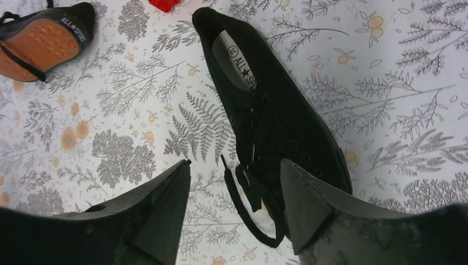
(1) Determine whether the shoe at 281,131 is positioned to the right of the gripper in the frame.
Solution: Yep
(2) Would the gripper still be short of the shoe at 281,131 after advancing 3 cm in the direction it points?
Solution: Yep
